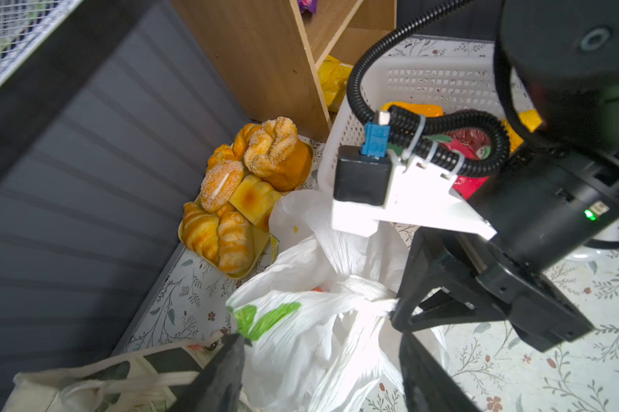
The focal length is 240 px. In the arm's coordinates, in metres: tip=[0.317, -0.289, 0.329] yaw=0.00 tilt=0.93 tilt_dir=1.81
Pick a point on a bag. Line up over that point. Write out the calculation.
Bag: at (303, 328)
Spot straight below the gripper: (356, 337)
Error right in the image: about -0.028 m
Error up in the image: about 0.006 m
Image right, in the arm's axes = (cos(yaw), sin(yaw)) = (cos(0.00), sin(0.00)) = (1.000, 0.000)
Image up, in the arm's axes = (-sin(yaw), cos(yaw)) = (0.000, 1.000)
Move = error right * image right + error up * image up = -0.028 * (1.000, 0.000) + 0.006 * (0.000, 1.000) = (-0.028, 0.006) m
New position = tip + move = (0.317, -0.289) + (-0.028, 0.006) = (0.289, -0.283) m
Length of the move = sqrt((-0.028)^2 + 0.006^2) = 0.029 m
Lined up before moving (within 0.02 m)? 0.029 >= 0.02, so no
